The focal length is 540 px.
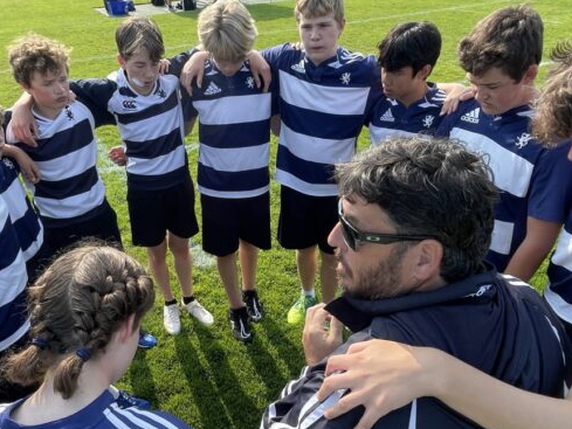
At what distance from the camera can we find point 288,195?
13.7 feet

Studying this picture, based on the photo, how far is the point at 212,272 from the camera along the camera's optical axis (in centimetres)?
527

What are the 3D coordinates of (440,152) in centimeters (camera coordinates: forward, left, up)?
(164, -45, 18)

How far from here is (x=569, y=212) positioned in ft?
8.76

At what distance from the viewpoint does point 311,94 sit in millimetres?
3838

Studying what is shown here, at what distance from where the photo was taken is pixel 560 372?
1629 millimetres

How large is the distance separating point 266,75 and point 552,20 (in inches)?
507

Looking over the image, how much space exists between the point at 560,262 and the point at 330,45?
78.8 inches

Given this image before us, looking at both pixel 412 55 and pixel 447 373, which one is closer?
pixel 447 373

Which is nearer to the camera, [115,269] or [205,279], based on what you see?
[115,269]

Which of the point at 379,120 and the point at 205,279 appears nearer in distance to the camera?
the point at 379,120

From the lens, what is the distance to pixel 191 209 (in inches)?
167

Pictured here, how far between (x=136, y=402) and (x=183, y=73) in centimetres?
285

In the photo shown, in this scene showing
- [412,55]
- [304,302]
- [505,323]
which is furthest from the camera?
[304,302]

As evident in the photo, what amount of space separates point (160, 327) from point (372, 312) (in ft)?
11.1

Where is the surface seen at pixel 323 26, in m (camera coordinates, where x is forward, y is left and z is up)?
(3.66, -0.23, 1.23)

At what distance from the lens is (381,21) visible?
1436cm

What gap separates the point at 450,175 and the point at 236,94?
2.54 metres

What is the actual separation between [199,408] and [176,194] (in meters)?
1.59

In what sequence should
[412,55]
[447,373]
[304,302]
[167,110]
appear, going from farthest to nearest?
[304,302], [167,110], [412,55], [447,373]

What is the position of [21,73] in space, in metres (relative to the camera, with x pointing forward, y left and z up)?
(3.30, 1.63, 0.86)

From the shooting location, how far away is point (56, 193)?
364 cm

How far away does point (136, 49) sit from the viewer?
3625 millimetres
